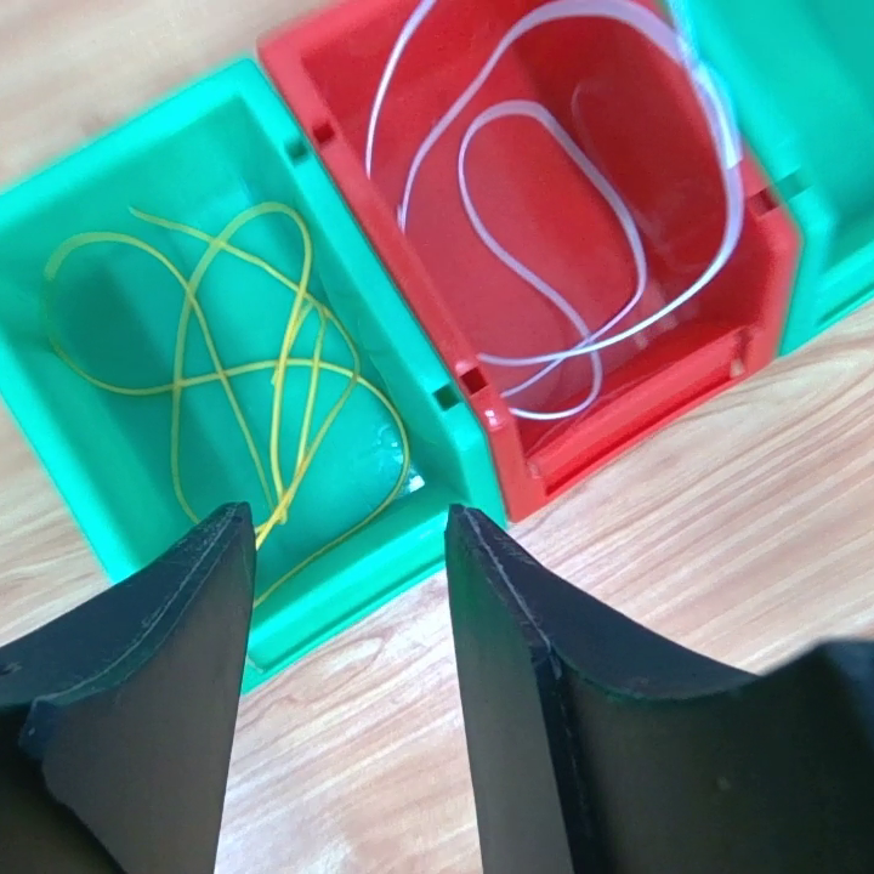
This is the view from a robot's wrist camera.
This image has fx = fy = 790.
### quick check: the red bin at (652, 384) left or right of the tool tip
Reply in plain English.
With the gripper as reference, the red bin at (652, 384) sits to the right.

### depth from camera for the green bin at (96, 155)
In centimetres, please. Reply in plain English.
The camera depth at the green bin at (96, 155) is 23.8 cm.

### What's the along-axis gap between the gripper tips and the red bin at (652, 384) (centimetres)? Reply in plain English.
Along the tool axis, the red bin at (652, 384) sits beyond the tool tip by 11.1 cm.

